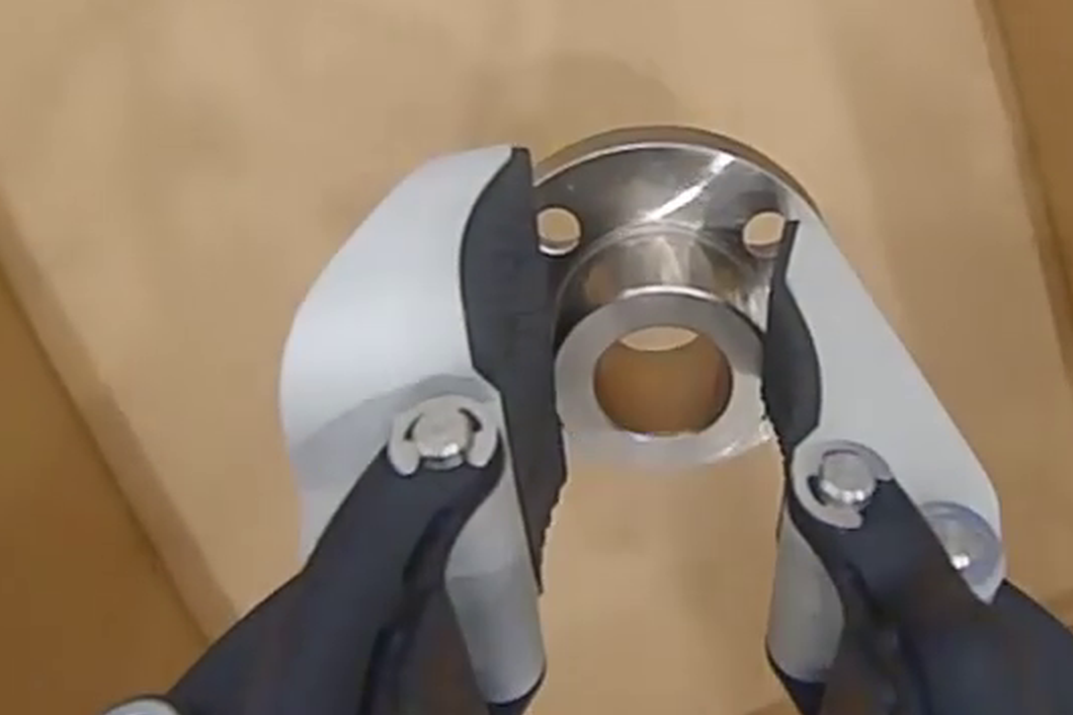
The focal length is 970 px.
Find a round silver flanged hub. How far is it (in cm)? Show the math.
Pixel: (663, 233)
Edge pixels: (664, 128), (701, 465)
Apparent span = sqrt((701 - 664)^2 + (465 - 128)^2) = 339 px
Actual span: about 4.7 cm
Depth = focal length * actual span / apparent span = 970 * 4.7 / 339 = 13.4 cm
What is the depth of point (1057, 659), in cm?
8.0
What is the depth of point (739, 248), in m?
0.138
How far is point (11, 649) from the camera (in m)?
0.158
